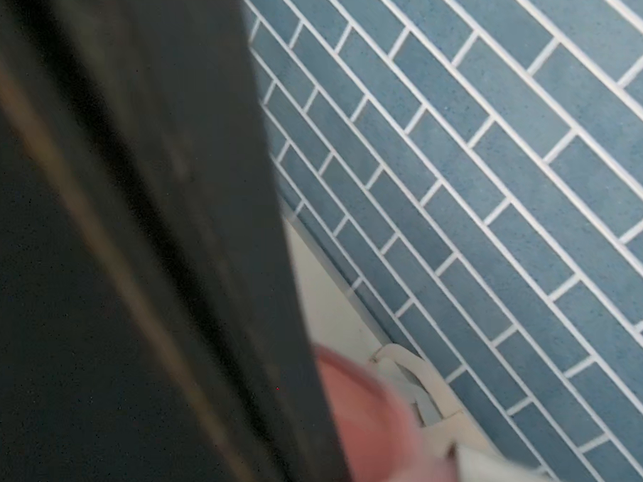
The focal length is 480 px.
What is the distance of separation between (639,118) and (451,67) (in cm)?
17.1

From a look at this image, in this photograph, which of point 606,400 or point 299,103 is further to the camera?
point 299,103

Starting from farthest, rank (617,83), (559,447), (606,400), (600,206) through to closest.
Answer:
(559,447) → (606,400) → (600,206) → (617,83)

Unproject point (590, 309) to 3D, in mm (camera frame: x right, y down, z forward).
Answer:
(251, 60, 431)

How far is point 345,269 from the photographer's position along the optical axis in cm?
61.1

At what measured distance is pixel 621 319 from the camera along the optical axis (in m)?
0.42

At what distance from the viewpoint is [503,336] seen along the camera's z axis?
49.2 centimetres

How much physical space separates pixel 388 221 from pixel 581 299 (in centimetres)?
21.4

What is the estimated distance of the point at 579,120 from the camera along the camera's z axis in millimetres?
401

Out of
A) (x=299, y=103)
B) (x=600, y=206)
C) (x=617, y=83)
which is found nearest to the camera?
(x=617, y=83)

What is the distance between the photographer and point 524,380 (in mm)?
488

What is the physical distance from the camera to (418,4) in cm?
46.8

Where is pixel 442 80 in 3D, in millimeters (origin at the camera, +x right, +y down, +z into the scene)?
(123, -149, 470)

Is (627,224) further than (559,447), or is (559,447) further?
(559,447)

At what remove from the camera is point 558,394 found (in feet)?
1.53

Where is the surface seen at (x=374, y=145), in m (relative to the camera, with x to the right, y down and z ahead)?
(0.062, -0.101, 0.540)

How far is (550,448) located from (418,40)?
41.5cm

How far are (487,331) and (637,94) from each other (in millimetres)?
253

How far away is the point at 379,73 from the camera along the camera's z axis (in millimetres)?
514

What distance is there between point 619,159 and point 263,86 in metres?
0.42

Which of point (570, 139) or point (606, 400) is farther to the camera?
point (606, 400)

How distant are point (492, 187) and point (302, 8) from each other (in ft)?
0.97

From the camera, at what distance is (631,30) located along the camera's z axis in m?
0.36
